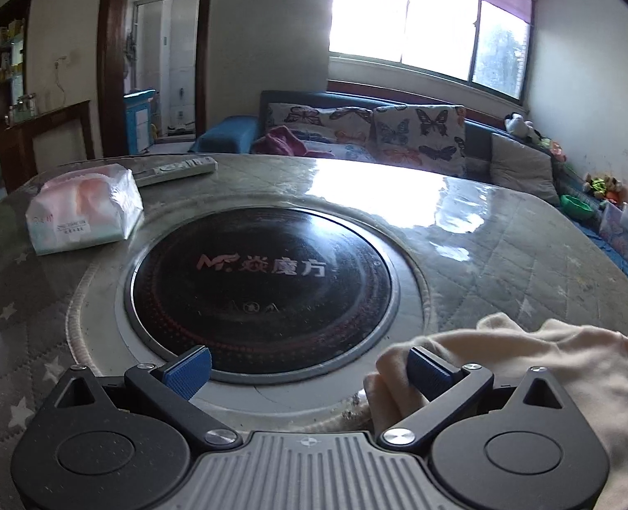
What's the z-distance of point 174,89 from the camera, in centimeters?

About 347.0 centimeters.

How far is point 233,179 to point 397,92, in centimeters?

It comes to 211.8 centimeters.

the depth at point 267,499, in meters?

Depth: 0.043 meters.

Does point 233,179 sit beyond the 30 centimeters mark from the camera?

Yep

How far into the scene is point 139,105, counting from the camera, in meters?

Depth: 2.469 meters.

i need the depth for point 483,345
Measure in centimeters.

Somewhere near 16.1 centimeters.

